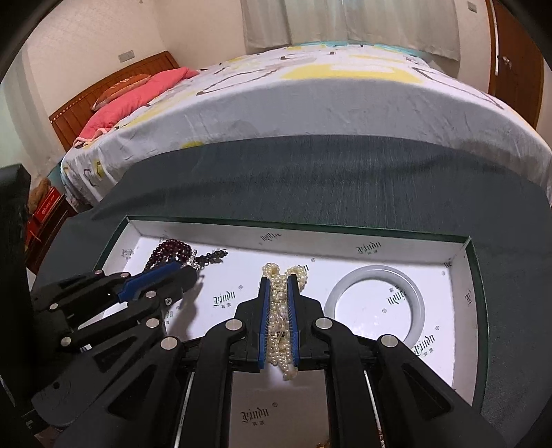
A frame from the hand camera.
Relative to the camera, pixel [144, 92] sits at a depth of 33 inches.
The camera depth at pixel [377, 253] is 5 inches.
Of pixel [250, 216] and pixel [374, 261], the more remote from the camera is pixel [250, 216].
The camera's distance to pixel [267, 151] comes out to 12 inches.
From the lens, pixel [259, 116] is about 13 inches away.
Relative to the camera, pixel [420, 94] sits at a depth of 8 inches.
